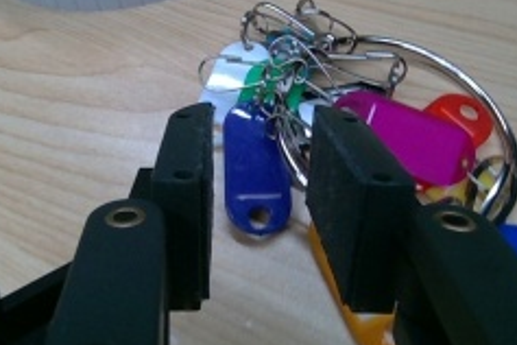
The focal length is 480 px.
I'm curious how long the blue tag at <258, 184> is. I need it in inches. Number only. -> 1.8
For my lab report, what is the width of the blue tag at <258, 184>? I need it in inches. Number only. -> 0.8
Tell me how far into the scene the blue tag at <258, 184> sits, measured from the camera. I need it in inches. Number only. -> 6.0
